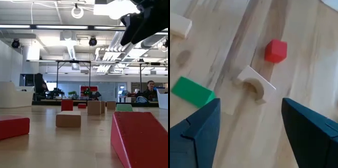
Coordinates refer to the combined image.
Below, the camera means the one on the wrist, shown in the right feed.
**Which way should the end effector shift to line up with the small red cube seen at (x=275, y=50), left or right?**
right

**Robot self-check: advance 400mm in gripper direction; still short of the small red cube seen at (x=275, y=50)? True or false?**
false

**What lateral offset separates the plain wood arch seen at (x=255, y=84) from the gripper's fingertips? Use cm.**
2cm right

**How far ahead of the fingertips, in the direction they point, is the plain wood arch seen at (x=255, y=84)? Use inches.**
~6in

